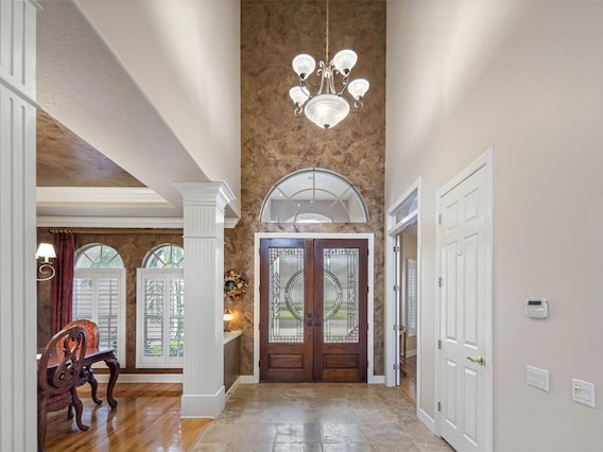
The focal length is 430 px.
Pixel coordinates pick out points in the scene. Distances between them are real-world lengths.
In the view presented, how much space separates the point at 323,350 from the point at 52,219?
466 centimetres

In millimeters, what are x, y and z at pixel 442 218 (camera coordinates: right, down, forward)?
(1334, -76, 4107)

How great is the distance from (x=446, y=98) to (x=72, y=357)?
4.47 m

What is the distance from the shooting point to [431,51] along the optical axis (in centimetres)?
461

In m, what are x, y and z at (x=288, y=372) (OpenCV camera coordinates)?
(-0.21, 2.30, 6.79)

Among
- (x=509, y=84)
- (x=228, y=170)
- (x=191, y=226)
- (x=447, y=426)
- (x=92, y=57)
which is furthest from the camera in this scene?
(x=228, y=170)

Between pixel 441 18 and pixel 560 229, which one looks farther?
pixel 441 18

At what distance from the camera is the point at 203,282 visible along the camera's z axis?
4.87 metres

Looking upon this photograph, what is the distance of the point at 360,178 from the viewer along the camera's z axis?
711cm

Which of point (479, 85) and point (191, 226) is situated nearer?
point (479, 85)

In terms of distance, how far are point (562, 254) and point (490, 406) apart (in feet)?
4.45

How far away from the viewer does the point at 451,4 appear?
3.97m

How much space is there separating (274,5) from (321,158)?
2635mm

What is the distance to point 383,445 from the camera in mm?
4053

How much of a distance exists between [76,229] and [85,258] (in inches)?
21.3

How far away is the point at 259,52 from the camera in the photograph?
7154 millimetres

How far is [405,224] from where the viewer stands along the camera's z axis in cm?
575

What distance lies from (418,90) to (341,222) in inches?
103

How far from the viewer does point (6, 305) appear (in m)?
1.32

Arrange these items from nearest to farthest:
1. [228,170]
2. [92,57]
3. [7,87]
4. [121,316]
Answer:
[7,87] → [92,57] → [228,170] → [121,316]

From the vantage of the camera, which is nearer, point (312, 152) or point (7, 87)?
point (7, 87)

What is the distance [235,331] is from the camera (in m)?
6.72

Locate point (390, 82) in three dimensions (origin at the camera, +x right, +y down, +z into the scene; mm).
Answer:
(1395, -2260, 6818)
